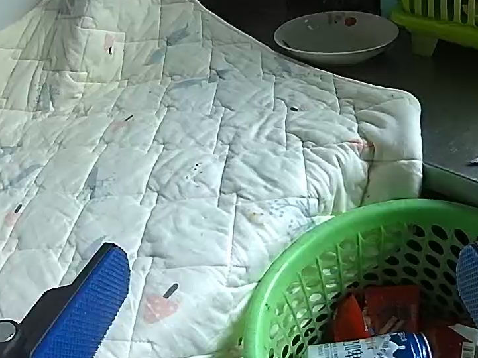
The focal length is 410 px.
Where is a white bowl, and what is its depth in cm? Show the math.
Location: (344, 38)
Endpoints: (274, 38), (396, 38)
Span in pixels = 396 - 274 = 122 px
True span ~ 18.1 cm
Distance = focal length * true span / span in pixels = 410 * 18.1 / 122 = 60.8 cm
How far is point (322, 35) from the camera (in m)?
0.635
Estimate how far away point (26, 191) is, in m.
0.382
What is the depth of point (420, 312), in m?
0.409
